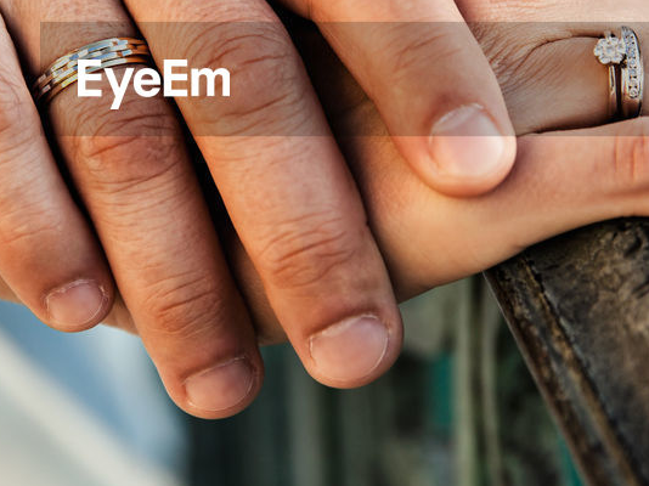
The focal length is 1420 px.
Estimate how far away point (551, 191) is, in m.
0.216
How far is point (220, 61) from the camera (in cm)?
24.1
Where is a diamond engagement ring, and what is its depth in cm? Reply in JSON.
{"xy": [622, 73], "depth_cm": 23.7}
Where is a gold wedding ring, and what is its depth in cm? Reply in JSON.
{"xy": [94, 54], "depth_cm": 25.1}
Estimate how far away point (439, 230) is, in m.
0.229
